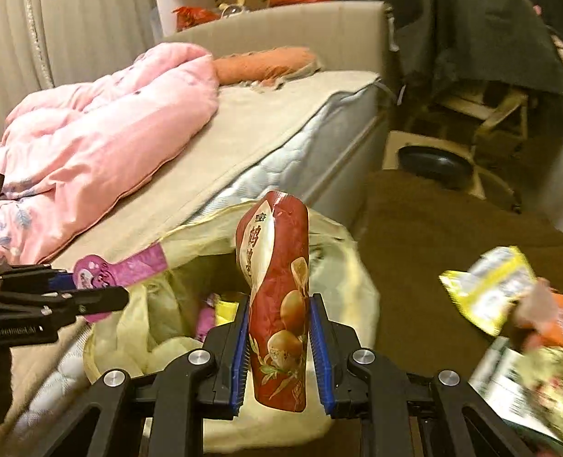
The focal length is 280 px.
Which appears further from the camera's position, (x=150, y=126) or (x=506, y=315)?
(x=150, y=126)

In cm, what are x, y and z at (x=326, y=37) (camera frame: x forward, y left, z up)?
(102.3, -19.5, 83.8)

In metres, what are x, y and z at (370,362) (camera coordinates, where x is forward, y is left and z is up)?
(0.074, -0.026, -0.039)

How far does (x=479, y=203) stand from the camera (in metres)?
0.324

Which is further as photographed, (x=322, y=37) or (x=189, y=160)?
(x=322, y=37)

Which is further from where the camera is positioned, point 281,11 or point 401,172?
point 281,11

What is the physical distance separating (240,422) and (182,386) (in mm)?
125

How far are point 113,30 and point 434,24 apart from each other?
2359 mm

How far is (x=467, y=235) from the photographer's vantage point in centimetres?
28.8

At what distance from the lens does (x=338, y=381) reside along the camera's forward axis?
71mm

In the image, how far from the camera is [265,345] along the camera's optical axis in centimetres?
10.2

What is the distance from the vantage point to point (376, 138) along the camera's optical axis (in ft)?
3.578

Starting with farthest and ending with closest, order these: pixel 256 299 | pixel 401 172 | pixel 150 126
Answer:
pixel 150 126 > pixel 401 172 > pixel 256 299

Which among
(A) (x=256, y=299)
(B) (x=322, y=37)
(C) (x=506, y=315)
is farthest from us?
(B) (x=322, y=37)

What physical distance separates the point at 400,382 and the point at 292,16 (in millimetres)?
1400

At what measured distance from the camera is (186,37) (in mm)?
1370

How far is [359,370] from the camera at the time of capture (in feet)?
0.235

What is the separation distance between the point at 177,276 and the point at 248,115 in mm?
503

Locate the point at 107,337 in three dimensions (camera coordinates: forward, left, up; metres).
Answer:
(0.249, 0.189, -0.117)

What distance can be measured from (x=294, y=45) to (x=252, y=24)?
26.7cm

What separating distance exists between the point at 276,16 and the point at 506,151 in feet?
3.864

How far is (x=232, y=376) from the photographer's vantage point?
0.239 ft

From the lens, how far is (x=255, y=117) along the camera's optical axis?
0.665m
